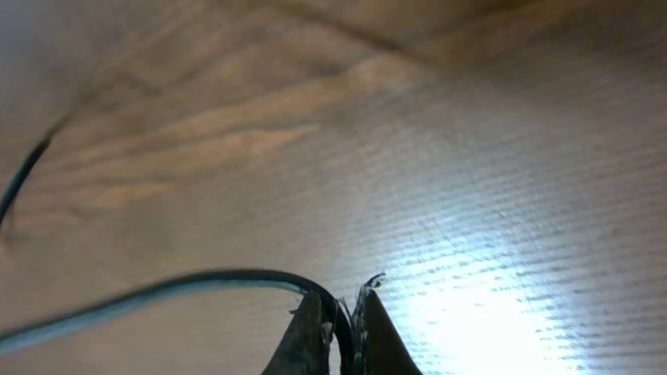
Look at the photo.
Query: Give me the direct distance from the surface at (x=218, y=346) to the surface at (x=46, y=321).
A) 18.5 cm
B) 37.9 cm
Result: A) 18.5 cm
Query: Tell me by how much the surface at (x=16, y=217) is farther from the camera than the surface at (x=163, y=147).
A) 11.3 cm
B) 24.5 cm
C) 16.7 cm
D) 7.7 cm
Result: D) 7.7 cm
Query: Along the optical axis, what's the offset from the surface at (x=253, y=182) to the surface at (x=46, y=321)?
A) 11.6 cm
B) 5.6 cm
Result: A) 11.6 cm
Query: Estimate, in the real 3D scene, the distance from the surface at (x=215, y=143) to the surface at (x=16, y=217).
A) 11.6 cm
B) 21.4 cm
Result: B) 21.4 cm
